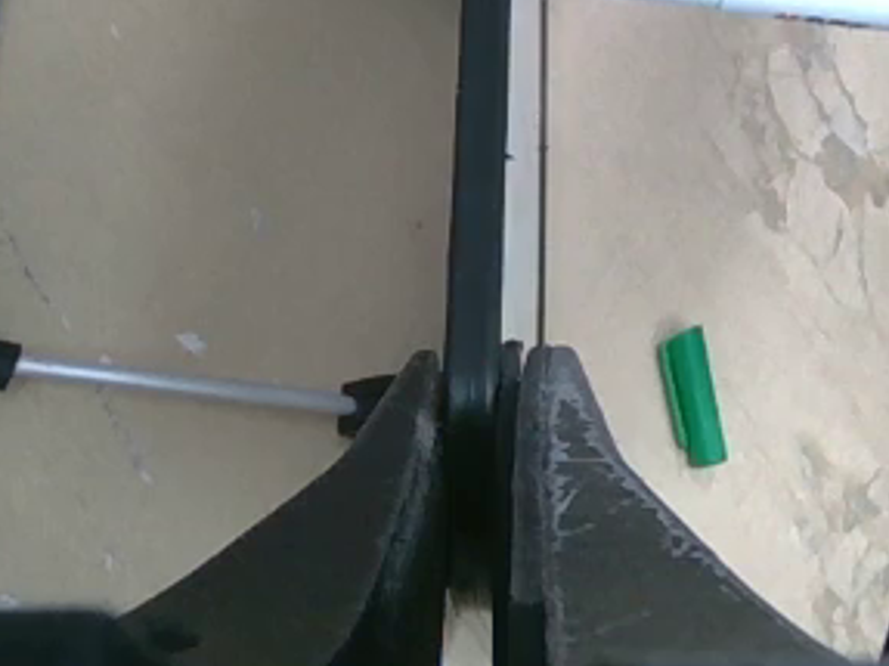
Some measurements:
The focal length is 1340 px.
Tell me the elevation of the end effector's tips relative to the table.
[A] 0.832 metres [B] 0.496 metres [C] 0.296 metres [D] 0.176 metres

D

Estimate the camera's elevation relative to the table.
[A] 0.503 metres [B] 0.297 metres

B

